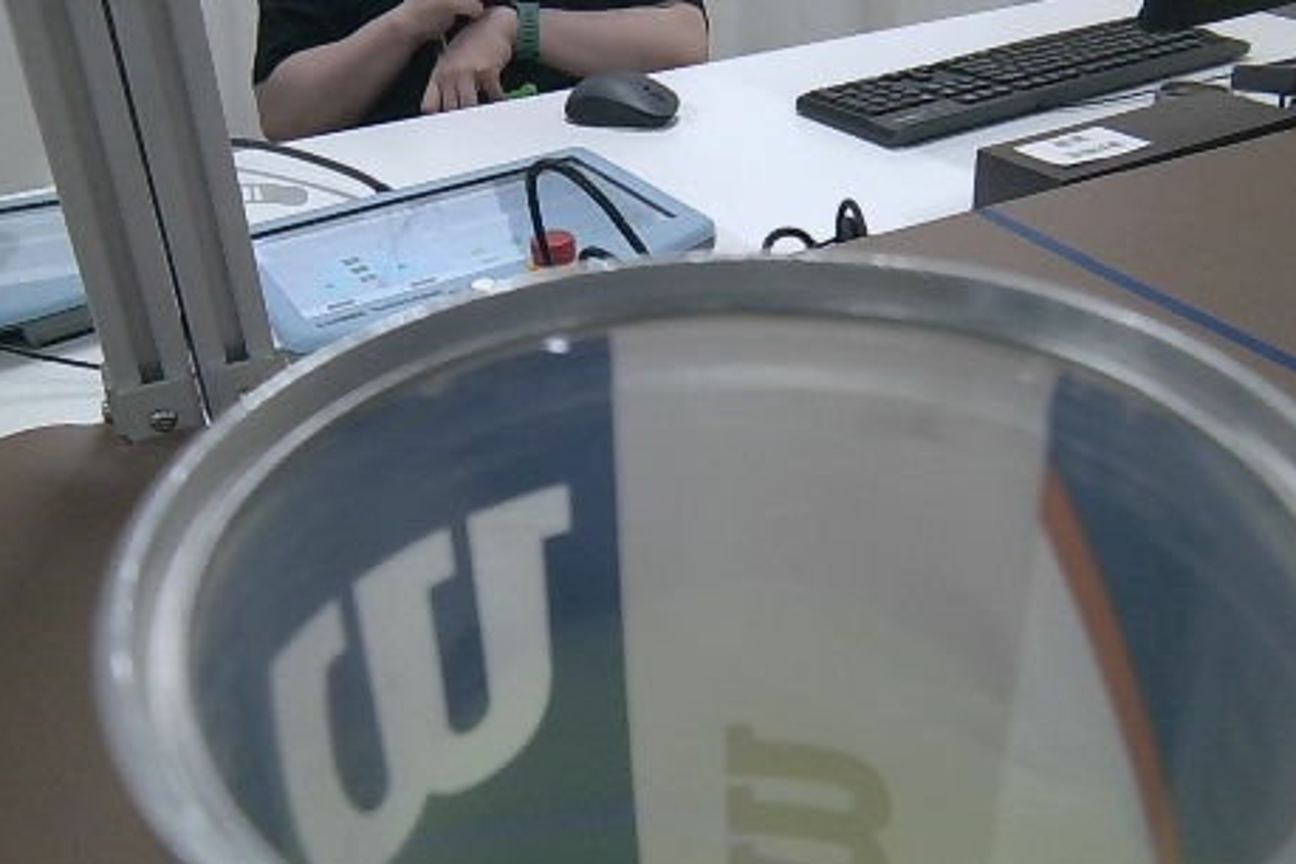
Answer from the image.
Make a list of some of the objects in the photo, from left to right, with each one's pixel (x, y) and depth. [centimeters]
1. green wristwatch: [526, 40], 143.4 cm
2. black computer mouse: [622, 100], 117.8 cm
3. black keyboard: [1015, 80], 118.7 cm

